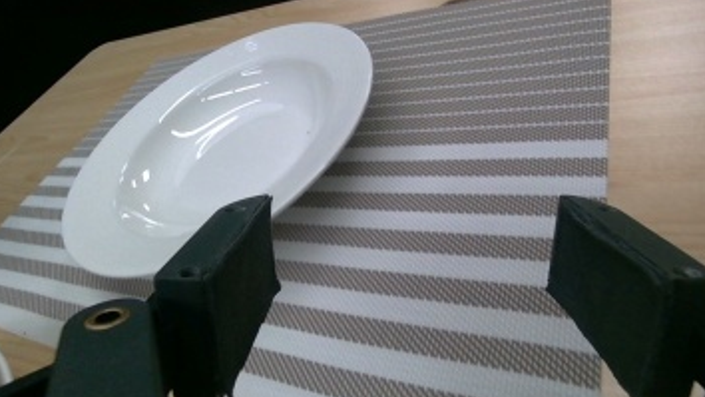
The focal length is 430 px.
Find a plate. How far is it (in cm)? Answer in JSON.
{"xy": [235, 132], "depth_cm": 31.2}
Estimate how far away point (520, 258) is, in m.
0.177
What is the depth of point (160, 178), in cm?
30.1
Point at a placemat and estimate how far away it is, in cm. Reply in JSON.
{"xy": [421, 342], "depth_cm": 17.0}
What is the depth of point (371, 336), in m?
0.179
